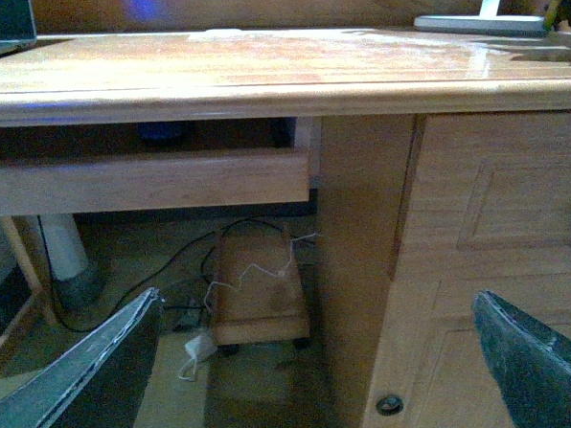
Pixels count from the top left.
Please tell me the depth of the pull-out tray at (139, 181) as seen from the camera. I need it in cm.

33.5 centimetres

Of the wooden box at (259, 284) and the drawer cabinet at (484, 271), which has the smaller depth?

The drawer cabinet

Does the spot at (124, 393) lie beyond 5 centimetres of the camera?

Yes

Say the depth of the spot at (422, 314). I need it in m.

0.460 metres

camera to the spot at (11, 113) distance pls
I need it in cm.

29.3 centimetres

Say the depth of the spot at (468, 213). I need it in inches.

15.1 inches

